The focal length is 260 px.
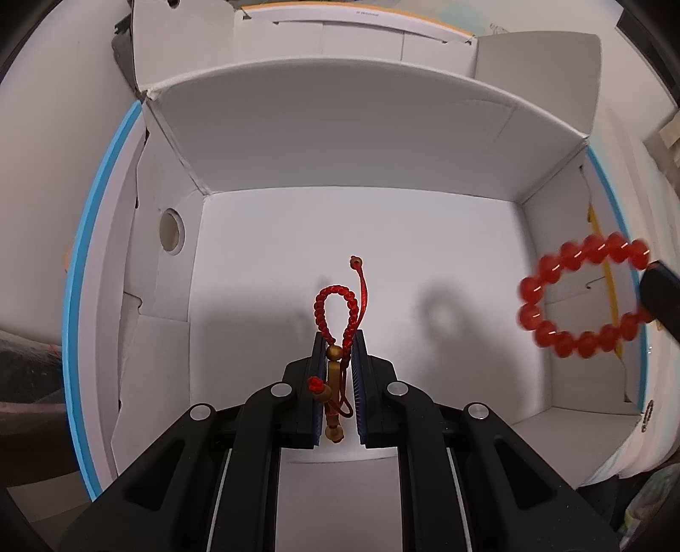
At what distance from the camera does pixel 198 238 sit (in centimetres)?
19.3

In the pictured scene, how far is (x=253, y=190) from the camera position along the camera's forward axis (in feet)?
0.679

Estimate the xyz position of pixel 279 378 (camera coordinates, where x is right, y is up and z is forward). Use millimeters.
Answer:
(-42, -70, 171)

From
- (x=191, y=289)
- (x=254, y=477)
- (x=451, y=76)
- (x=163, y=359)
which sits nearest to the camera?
(x=254, y=477)

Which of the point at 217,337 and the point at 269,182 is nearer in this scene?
the point at 217,337

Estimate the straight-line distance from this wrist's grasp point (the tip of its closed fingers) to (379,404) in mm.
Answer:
57

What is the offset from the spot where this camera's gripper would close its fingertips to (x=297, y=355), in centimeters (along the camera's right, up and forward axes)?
(-2.9, -1.9, 4.5)

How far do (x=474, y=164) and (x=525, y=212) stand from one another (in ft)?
0.343

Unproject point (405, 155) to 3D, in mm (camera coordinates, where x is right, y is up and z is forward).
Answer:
(50, 93, 176)

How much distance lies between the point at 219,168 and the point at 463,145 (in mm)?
186

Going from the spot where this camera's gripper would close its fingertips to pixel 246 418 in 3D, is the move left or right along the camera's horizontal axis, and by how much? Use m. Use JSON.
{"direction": "left", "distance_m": 0.026}

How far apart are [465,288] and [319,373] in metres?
0.155

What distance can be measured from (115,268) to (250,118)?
117 millimetres

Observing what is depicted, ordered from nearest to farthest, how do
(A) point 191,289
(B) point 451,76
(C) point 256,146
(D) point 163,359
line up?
1. (B) point 451,76
2. (D) point 163,359
3. (C) point 256,146
4. (A) point 191,289

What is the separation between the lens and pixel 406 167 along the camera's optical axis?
190 millimetres

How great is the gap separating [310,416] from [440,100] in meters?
0.175

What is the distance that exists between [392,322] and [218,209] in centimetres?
16.9

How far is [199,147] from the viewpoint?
14.8 centimetres

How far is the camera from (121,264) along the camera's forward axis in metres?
0.098

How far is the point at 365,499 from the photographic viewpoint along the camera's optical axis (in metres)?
0.147

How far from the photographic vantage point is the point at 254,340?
0.177m

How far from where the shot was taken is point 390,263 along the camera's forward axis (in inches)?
7.80

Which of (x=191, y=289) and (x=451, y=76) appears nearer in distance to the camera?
(x=451, y=76)

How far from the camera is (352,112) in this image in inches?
5.40

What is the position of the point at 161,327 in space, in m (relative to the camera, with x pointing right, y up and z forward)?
(-0.114, -0.031, 0.138)

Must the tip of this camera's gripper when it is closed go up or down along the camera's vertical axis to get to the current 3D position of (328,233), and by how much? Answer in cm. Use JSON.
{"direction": "up", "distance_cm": 7.0}

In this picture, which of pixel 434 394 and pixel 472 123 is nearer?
pixel 472 123
